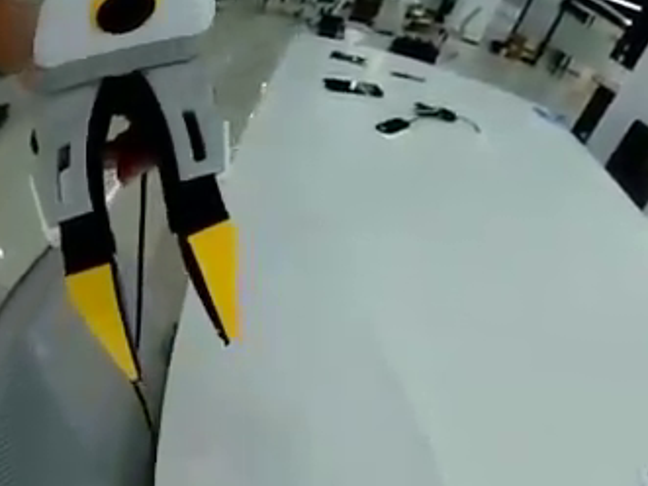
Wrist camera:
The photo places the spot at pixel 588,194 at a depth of 996 mm.
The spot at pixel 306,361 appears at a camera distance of 429 mm.
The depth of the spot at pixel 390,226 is 645 mm.
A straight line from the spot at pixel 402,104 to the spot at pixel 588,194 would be 592 mm long.
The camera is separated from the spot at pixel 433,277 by 573 mm.
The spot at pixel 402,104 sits 1105 mm from the camera.
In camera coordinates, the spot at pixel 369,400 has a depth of 404 mm.
